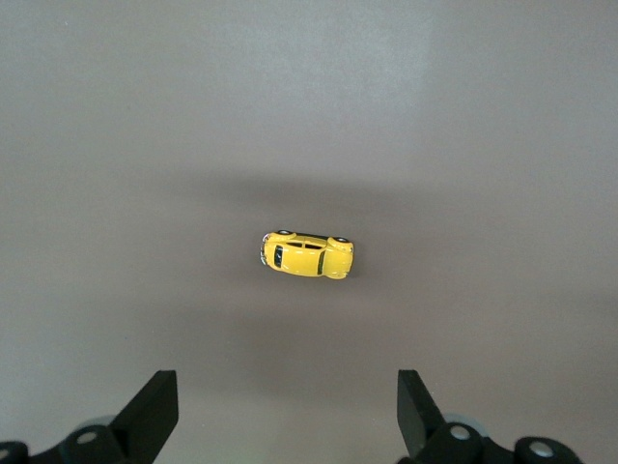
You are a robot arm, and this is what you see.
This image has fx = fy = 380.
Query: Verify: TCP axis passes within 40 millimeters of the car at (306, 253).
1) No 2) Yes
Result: 2
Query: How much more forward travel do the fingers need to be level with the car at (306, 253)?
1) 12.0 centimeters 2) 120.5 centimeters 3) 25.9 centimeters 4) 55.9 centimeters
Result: 3
